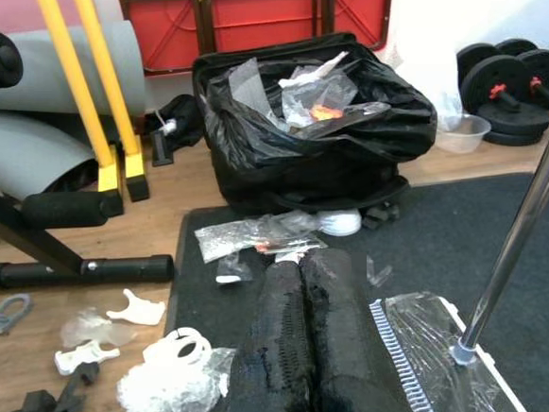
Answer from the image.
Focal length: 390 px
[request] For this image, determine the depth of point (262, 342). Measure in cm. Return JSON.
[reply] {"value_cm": 6.9}
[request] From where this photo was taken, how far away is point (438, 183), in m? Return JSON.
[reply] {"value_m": 0.951}
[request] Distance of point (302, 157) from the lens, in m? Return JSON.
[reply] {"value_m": 0.692}
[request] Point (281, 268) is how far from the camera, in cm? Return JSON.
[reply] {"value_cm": 9.3}
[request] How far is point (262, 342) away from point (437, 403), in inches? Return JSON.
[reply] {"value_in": 18.3}
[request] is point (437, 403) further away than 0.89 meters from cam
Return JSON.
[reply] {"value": false}
